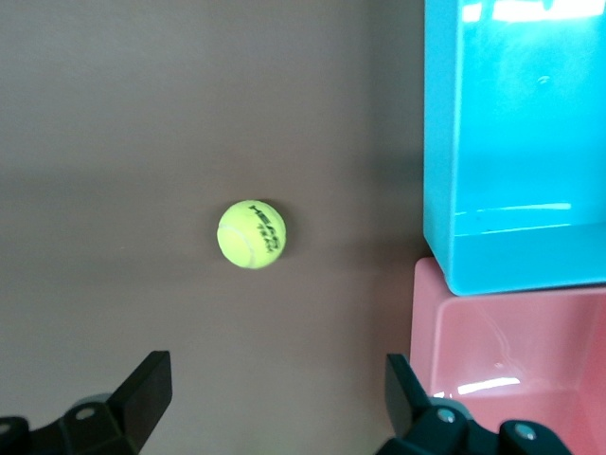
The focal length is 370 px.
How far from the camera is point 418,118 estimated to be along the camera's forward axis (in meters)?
0.357

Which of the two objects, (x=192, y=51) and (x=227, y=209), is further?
(x=227, y=209)

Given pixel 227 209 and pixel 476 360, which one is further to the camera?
pixel 476 360

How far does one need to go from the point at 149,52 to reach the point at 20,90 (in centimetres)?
13.0

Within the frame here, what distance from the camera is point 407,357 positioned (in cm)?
45.3

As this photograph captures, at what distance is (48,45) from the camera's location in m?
0.332

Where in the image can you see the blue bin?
(511, 256)

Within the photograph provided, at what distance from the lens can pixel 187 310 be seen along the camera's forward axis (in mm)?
428

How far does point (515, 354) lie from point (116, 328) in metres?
0.488

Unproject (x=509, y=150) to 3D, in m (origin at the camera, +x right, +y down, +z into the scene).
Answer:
(0.207, -0.080, 0.368)

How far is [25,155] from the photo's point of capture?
0.365 metres

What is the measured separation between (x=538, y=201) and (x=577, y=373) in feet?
0.809

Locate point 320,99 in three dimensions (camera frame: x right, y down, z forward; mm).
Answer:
(15, -124, 351)

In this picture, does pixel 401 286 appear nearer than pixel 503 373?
Yes

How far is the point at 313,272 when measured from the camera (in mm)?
413

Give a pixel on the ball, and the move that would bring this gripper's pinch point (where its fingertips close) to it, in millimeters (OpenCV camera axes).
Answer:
[252, 234], offset (-37, -55, 164)

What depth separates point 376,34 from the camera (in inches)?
13.06

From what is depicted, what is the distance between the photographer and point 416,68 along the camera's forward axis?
34.2 cm

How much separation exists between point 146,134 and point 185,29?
10.4 centimetres
